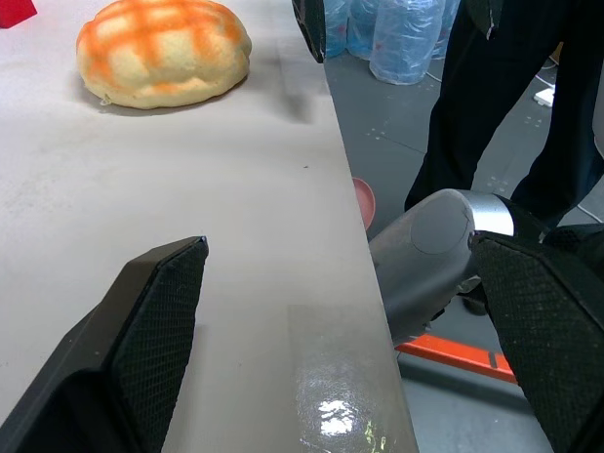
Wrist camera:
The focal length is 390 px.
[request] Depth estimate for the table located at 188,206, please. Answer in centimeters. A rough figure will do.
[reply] ~16 cm
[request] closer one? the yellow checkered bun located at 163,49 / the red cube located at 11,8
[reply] the yellow checkered bun
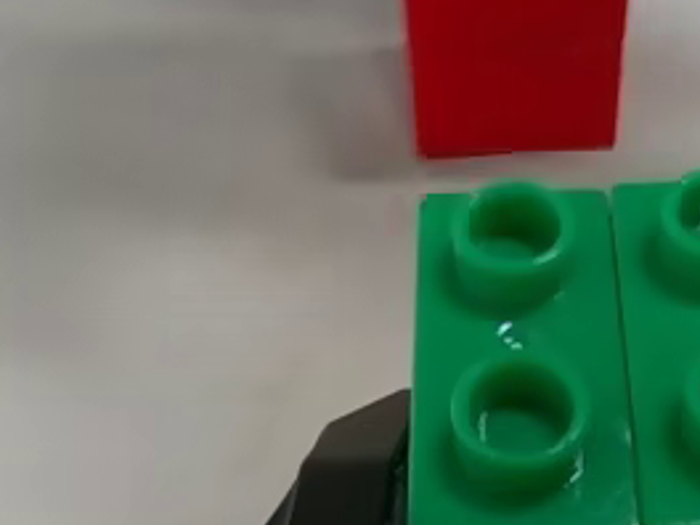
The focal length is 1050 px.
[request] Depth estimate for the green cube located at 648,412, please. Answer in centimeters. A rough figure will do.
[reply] ~7 cm
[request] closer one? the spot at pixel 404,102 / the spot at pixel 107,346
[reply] the spot at pixel 107,346
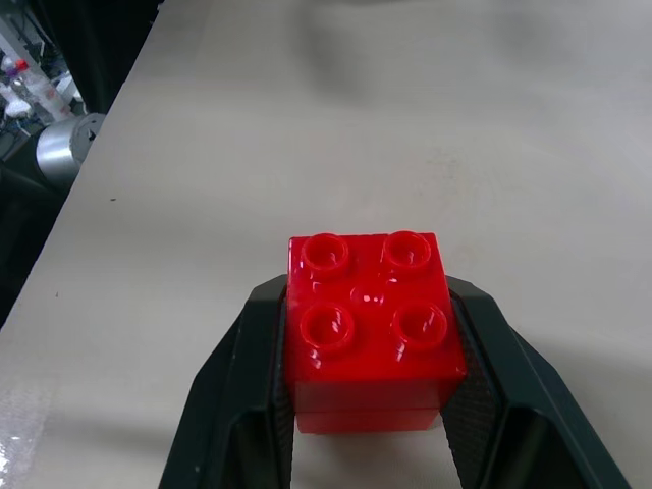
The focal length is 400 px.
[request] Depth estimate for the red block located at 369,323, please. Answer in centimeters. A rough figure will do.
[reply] ~7 cm
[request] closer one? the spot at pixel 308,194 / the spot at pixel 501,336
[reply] the spot at pixel 501,336
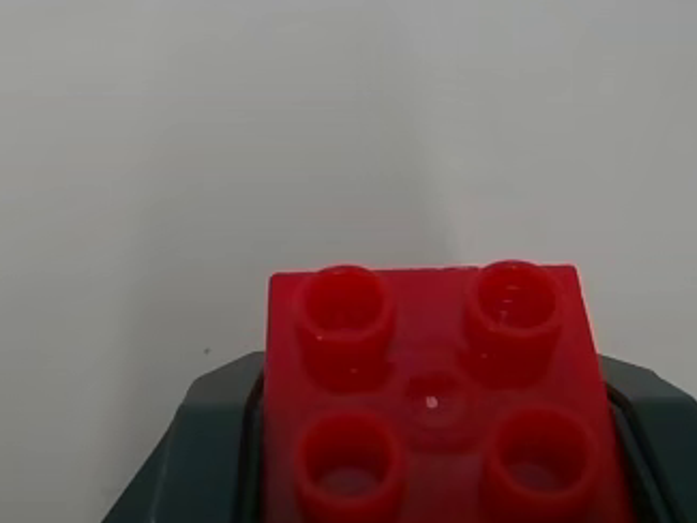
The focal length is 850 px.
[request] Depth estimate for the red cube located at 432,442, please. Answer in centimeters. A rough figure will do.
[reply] ~7 cm
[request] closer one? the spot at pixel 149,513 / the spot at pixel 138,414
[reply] the spot at pixel 149,513
